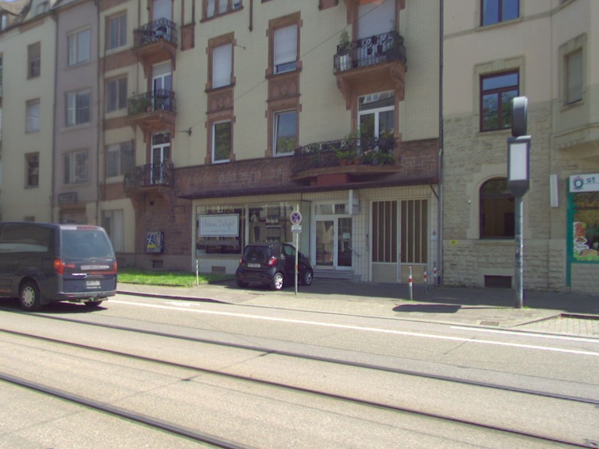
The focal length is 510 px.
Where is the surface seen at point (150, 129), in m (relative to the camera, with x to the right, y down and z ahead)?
(-7.81, -4.88, 25.97)

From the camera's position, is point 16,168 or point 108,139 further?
point 16,168

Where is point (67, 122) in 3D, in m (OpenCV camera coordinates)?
(-13.74, -5.90, 28.78)

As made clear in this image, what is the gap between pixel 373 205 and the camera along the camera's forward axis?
2000 cm

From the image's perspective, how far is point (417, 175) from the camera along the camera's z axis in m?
18.0

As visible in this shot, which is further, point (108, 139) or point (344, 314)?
point (108, 139)

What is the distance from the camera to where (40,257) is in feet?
33.3

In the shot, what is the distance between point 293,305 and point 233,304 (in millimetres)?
1683

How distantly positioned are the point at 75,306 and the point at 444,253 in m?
12.7

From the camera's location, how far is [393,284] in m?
17.2

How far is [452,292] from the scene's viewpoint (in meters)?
15.2

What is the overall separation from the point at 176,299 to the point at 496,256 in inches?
423

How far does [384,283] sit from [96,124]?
1945 centimetres

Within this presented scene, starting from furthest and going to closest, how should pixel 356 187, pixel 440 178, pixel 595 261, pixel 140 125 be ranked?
pixel 140 125
pixel 356 187
pixel 440 178
pixel 595 261

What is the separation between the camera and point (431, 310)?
12.5 meters

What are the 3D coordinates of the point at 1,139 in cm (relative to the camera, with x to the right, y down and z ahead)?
(-2020, -564, 3240)

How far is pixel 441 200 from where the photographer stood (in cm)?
1847

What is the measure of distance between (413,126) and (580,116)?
16.7ft

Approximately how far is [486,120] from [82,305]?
14336 millimetres

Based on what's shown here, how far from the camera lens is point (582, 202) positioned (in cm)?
1646

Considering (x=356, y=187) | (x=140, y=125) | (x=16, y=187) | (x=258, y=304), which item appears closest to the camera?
(x=258, y=304)

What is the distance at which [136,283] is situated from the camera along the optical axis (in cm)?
1066
